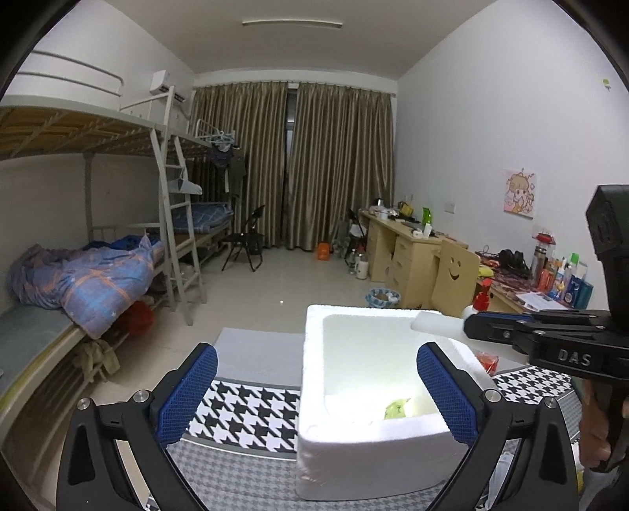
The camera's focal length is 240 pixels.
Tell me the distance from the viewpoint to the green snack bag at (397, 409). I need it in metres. about 0.26 metres
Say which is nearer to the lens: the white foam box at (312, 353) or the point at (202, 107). the white foam box at (312, 353)
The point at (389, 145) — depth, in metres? about 3.34 metres
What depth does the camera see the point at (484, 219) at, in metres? about 1.56 metres
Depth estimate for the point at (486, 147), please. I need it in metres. about 1.42 metres
